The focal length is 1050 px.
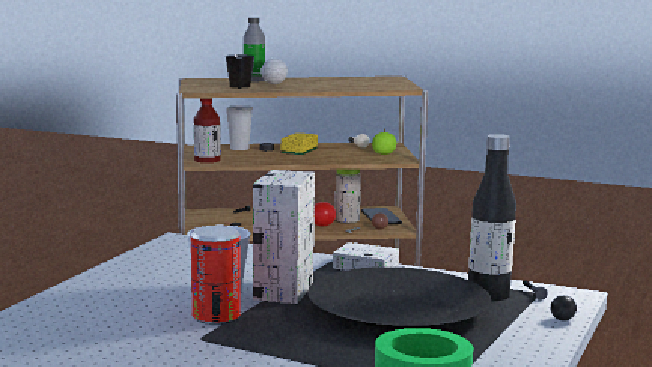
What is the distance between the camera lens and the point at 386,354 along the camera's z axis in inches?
46.43

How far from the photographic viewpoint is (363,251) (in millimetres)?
1642

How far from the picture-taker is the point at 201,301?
1384 mm

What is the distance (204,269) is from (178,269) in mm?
264

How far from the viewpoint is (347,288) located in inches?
59.84

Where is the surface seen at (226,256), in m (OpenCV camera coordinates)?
(-0.130, 0.096, 1.370)

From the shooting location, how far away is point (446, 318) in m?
1.425

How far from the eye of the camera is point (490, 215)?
1484 mm

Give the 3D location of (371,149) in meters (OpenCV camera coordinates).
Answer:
(0.118, -0.089, 2.814)

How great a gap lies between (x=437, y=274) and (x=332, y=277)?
0.510ft

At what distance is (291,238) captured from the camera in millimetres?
1457

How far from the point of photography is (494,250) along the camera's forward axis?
149.4 cm

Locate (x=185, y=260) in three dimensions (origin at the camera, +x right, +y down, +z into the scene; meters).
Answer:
(-0.224, 0.124, 1.672)

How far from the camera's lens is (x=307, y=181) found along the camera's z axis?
1490mm

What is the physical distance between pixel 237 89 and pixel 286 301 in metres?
1.211

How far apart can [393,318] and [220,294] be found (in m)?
0.237
